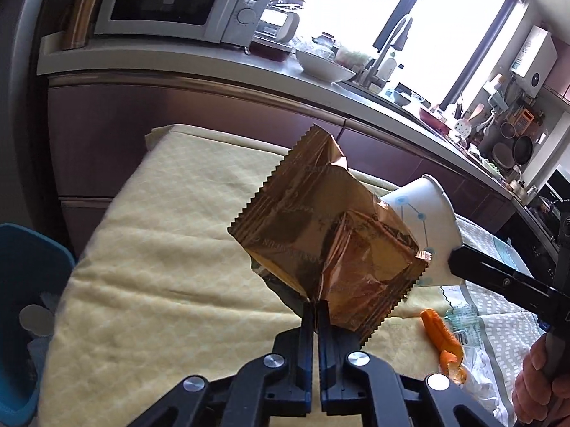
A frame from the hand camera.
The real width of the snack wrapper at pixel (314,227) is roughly 5cm.
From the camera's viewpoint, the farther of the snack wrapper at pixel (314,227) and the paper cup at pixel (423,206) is the paper cup.
